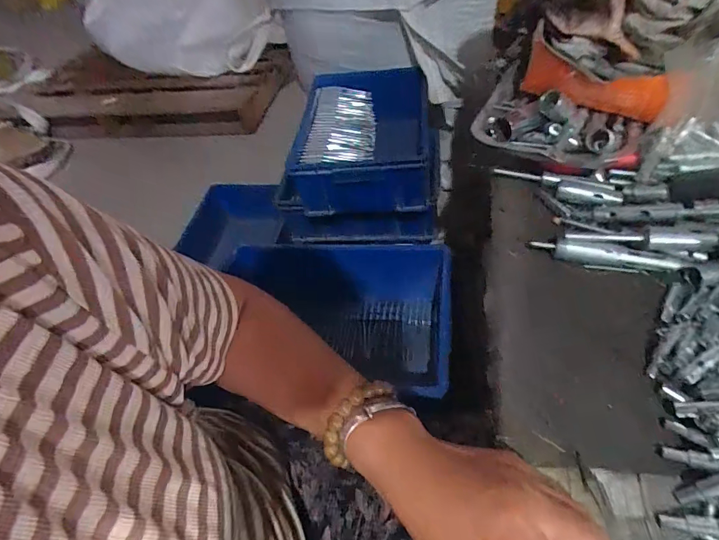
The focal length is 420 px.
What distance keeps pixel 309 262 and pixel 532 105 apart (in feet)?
1.542

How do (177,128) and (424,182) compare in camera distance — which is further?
(177,128)

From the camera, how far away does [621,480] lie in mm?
292

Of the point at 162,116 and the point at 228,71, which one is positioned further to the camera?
the point at 162,116

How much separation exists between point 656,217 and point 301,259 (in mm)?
562

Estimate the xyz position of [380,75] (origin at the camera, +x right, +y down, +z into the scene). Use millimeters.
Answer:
(55, -490, 1046)

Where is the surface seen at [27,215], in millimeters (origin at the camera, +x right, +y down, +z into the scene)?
(-165, -27, 218)

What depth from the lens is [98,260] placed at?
0.813 ft

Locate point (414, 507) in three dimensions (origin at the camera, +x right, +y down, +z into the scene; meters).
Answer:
(0.036, 0.150, 0.262)

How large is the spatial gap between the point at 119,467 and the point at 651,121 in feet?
1.860

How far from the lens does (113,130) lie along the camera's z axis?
2.052 m

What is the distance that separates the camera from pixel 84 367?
9.33 inches

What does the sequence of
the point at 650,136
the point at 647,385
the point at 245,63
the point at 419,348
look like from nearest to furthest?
the point at 647,385, the point at 650,136, the point at 419,348, the point at 245,63

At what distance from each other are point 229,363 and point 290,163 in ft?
1.955

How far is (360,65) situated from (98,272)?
969mm

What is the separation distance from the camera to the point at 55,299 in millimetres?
226

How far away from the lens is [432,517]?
0.839 feet

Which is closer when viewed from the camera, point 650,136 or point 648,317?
point 648,317

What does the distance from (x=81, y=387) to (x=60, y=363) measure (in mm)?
17

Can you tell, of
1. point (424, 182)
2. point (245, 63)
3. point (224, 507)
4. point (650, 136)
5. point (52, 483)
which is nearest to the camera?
point (52, 483)

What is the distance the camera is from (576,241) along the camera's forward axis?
0.404m

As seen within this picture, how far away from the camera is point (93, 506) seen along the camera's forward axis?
216 millimetres

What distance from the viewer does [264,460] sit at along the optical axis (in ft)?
1.445
